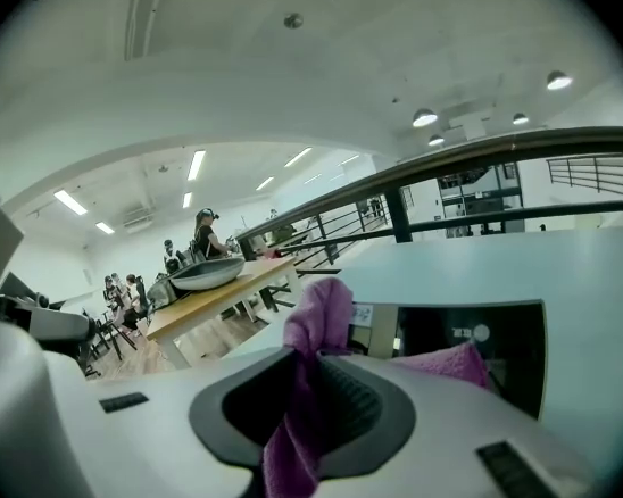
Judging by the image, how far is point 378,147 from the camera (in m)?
4.064

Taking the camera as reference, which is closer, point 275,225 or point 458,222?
point 458,222

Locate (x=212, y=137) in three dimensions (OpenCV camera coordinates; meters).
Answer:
(-1.092, -1.276, 1.582)

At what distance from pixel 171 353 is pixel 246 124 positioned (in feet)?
7.737

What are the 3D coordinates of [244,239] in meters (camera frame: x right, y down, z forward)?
(-0.654, -0.101, 1.621)

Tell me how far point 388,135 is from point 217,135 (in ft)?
14.835

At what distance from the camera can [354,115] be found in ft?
10.220

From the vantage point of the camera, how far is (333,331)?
0.374 feet

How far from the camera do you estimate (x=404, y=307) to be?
104mm

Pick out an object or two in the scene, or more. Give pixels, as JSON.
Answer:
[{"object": "cloth", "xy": [323, 313]}]

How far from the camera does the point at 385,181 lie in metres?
0.610

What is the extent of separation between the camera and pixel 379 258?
1.674ft

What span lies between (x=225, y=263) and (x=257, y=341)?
0.860 metres

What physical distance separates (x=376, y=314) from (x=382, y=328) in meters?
0.010

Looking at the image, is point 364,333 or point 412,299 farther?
point 412,299

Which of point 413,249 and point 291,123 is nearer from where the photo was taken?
point 413,249

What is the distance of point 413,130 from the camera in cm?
428.3

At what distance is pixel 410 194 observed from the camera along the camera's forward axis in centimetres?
595.5
